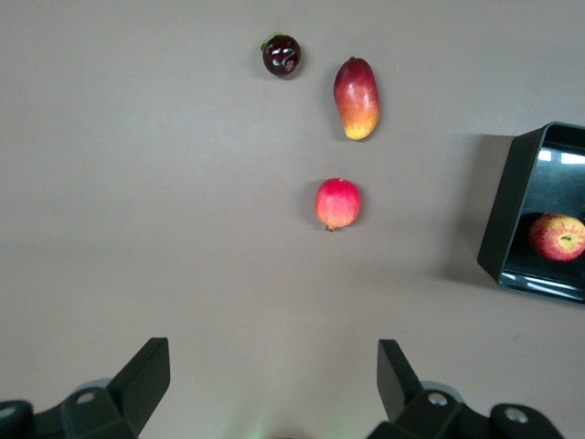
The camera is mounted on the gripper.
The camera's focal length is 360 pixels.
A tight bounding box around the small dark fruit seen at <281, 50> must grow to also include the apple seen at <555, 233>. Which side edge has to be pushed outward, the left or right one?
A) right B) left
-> A) right
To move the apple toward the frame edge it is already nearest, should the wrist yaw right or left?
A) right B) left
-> B) left
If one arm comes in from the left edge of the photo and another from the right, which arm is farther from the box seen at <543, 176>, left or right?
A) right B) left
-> B) left
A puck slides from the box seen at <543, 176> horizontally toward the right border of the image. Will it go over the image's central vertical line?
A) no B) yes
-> A) no
